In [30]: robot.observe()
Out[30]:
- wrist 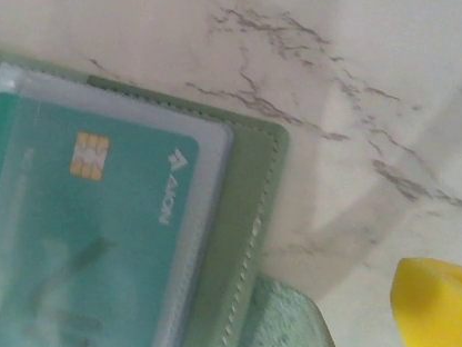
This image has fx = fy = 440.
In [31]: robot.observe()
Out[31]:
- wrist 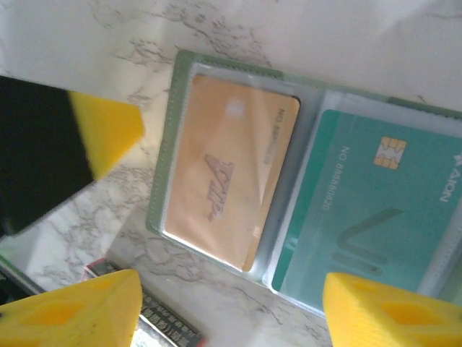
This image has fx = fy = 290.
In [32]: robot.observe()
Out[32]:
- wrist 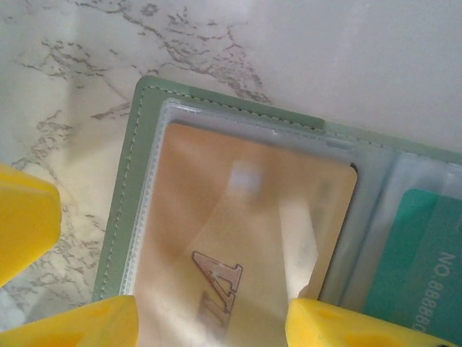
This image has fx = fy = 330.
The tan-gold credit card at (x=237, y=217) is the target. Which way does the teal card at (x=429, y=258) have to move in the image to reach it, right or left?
left
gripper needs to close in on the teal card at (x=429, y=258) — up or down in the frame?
up
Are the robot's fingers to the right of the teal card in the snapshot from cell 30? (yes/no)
Yes.
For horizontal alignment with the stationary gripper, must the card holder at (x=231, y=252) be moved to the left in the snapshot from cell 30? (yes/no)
Yes.
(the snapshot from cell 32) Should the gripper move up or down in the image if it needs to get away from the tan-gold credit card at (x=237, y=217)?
down
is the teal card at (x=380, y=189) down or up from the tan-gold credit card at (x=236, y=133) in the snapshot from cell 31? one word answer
down
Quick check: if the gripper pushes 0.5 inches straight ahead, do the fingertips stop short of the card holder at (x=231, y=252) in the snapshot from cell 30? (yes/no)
Yes.
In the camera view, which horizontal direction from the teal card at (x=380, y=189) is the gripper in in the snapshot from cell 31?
left
